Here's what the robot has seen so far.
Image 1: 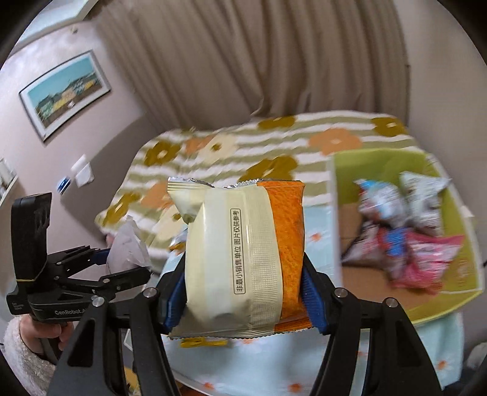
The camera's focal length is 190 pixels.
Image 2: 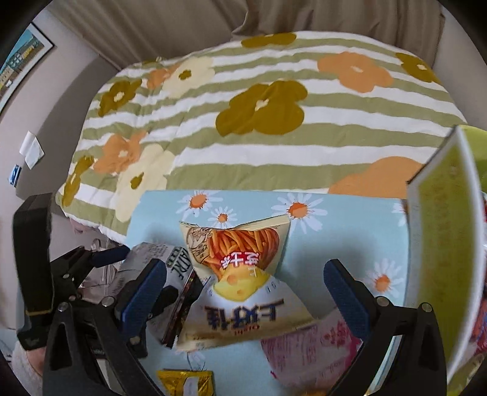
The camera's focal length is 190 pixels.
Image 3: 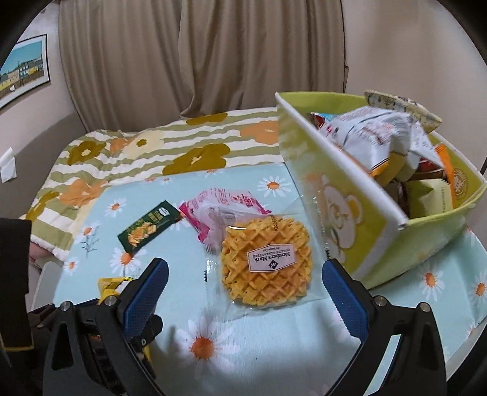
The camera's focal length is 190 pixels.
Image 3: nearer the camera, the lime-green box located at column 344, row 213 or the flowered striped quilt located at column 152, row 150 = the lime-green box
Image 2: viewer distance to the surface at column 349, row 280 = 0.08 m
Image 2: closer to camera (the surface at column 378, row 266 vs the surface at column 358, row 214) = the surface at column 378, row 266
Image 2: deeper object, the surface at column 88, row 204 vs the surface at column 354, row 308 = the surface at column 88, row 204
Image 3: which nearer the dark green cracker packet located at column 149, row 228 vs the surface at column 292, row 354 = the surface at column 292, row 354
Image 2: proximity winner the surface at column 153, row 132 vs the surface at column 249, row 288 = the surface at column 249, row 288
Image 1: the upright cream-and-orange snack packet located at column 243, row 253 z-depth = 0.09 m
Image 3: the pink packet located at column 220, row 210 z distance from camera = 0.20 m
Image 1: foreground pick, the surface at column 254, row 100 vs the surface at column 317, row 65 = the surface at column 317, row 65
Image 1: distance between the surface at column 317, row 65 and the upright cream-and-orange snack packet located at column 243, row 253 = 1.35 m
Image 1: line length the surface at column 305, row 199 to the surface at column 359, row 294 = 0.47 m
